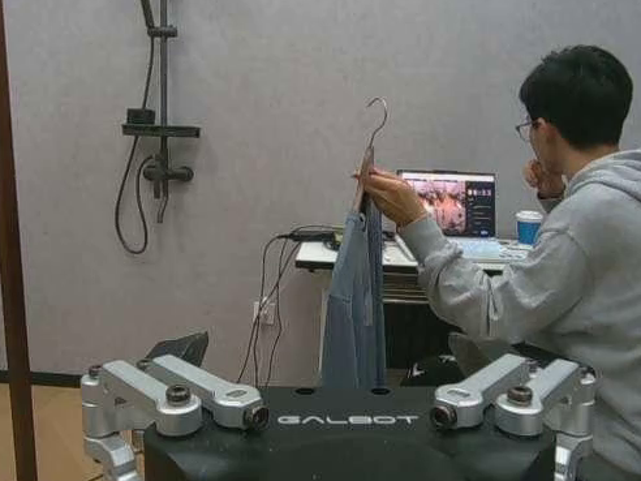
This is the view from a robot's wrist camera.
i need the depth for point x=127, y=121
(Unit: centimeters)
194.3 centimeters
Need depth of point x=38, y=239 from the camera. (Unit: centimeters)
205.4 centimeters
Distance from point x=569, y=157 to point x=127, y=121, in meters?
1.589 meters
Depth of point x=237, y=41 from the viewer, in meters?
1.873 meters
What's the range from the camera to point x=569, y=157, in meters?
0.977 meters
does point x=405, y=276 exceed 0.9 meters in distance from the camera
yes
